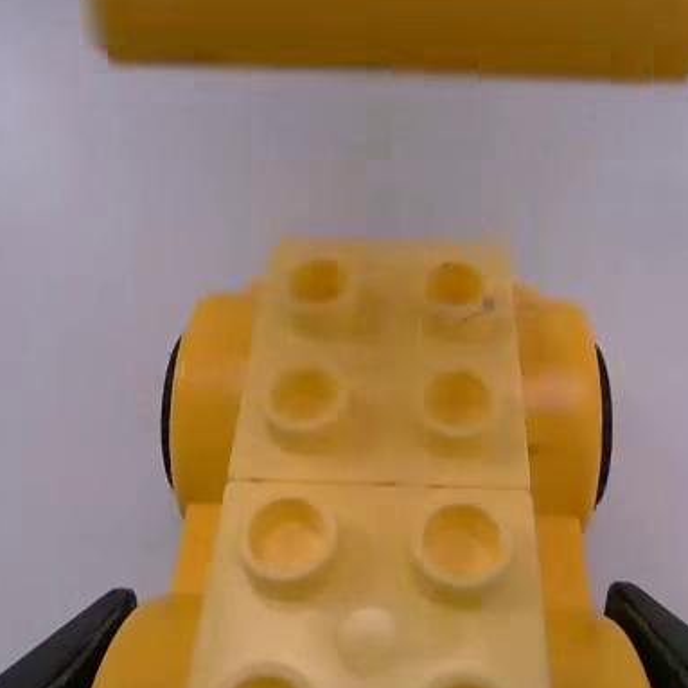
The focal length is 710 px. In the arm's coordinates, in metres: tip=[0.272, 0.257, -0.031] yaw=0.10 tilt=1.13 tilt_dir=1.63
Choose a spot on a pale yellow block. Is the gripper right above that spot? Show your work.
Pale yellow block: pixel (356, 599)
Spot straight below the gripper: (373, 627)
Gap right in the image ≈ -0.004 m
Gap up in the image ≈ -0.008 m (as if seen from straight overhead; perspective puts the point's pixel above the landing spot)
Image right, in the arm's axes = (cos(yaw), sin(yaw)) = (cos(0.10), sin(0.10)) = (0.995, 0.100)
Image up, in the arm's axes = (-sin(yaw), cos(yaw)) = (-0.100, 0.995)
Move = gap right * image right + gap up * image up = -0.004 * (0.995, 0.100) + (-0.008) * (-0.100, 0.995) = (-0.003, -0.008) m
Goal = tip + move = (0.272, 0.257) + (-0.003, -0.008) = (0.269, 0.249) m
Length of the move = sqrt((-0.003)^2 + (-0.008)^2) = 0.009 m
Lined up (within 0.02 m)? 0.009 < 0.02, so yes
